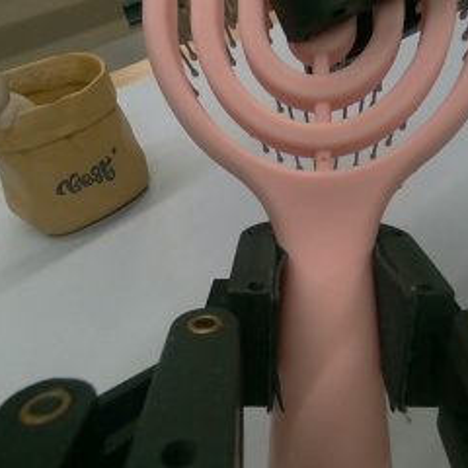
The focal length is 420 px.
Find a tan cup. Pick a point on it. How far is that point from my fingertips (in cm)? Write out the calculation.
Where the fingertips would meet: pixel (317, 258), depth ~ 11.2 cm
Tan cup: pixel (67, 158), depth ~ 22.2 cm
Ahead = object depth - fingertip depth = 22.2 - 11.2 = 11.0 cm
Right of the fingertips ~ -12.2 cm
Down from the fingertips ~ -4.6 cm
Distance = sqrt(ahead**2 + right**2 + down**2) = sqrt(11.0**2 + (-12.2)**2 + (-4.6)**2) = 17.1 cm
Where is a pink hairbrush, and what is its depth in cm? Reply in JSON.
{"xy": [322, 199], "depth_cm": 8.0}
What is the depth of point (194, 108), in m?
0.09
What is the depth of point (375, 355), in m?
0.08
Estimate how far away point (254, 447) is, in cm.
15.6
